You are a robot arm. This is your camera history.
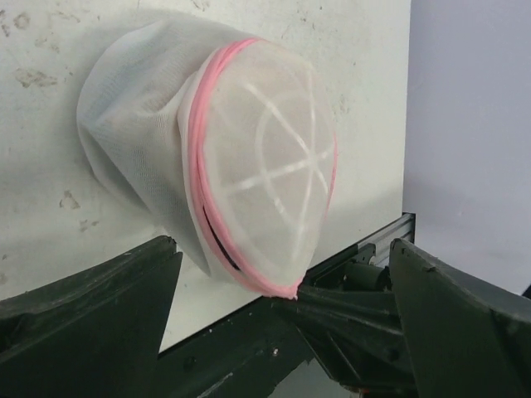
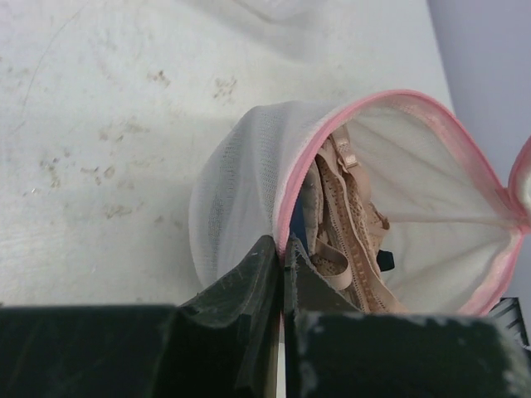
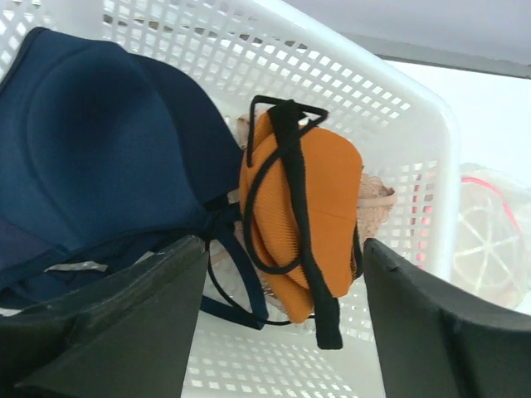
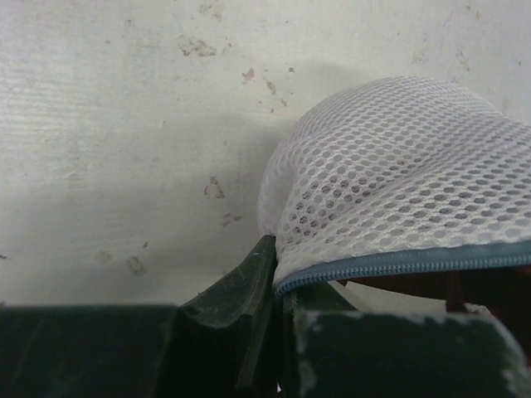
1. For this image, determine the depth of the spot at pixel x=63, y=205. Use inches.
About 6.9 inches.
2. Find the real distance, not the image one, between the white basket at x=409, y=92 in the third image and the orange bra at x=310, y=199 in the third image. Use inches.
~5.5 inches
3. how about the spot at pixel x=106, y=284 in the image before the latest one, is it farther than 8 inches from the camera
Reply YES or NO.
NO
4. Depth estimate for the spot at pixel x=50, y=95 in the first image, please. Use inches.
Roughly 9.4 inches.
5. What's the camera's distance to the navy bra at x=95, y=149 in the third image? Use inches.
It's 9.4 inches away.
